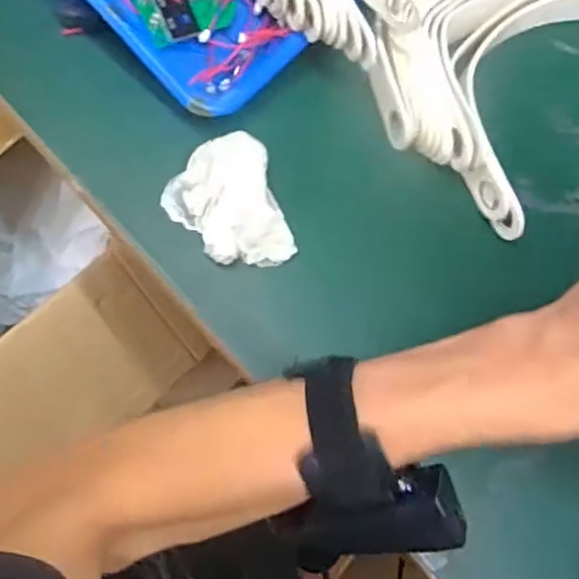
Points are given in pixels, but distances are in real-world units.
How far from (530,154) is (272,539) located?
32.5cm

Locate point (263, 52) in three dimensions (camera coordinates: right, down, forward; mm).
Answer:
(-18, -156, 388)

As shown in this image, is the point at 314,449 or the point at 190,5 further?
the point at 190,5

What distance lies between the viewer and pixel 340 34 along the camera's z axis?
1.210ft

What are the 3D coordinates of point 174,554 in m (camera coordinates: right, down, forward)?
(-0.081, 0.175, 0.431)

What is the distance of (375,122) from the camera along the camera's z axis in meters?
0.407

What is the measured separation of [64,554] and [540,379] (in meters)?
0.197

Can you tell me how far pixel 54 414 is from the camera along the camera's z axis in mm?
670

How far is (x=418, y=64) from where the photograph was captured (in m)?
0.389

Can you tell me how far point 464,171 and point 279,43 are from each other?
0.467 feet

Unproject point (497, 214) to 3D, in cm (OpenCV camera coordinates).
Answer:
(12.3, -4.8, 38.8)

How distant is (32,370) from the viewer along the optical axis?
2.182 ft

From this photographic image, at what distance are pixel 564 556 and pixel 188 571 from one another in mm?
229

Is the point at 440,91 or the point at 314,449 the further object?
the point at 440,91

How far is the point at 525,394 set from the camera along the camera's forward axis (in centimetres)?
26.2

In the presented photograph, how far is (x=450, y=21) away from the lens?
0.400 meters

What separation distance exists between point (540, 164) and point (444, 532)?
0.810 feet

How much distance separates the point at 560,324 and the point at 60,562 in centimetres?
21.6

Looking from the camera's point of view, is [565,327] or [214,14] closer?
[565,327]

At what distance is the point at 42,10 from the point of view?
1.280ft

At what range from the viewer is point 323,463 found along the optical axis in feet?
0.892
